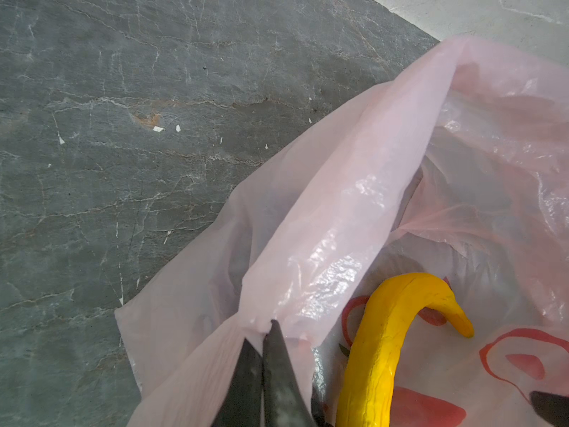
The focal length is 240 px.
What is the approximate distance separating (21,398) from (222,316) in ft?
0.343

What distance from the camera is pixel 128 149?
0.156 metres

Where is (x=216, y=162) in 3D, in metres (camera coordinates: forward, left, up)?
(0.182, 0.054, 0.038)

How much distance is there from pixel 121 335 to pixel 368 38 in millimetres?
381

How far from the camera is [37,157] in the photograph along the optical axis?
133 millimetres

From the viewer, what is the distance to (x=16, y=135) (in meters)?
0.130

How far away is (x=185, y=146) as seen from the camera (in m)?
0.174

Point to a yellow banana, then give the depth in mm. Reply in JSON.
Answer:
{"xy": [388, 333], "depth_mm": 182}

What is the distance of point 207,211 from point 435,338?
237 mm

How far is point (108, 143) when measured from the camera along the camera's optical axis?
151 millimetres

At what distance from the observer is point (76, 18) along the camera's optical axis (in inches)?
6.19

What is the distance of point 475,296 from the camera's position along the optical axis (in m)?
0.263

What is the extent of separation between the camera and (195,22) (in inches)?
7.88

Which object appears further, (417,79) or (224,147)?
(224,147)

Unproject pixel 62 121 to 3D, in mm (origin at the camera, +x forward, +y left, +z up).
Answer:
(142, 146, 56)

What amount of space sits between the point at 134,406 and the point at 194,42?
0.249 metres

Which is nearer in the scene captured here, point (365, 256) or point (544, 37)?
point (365, 256)
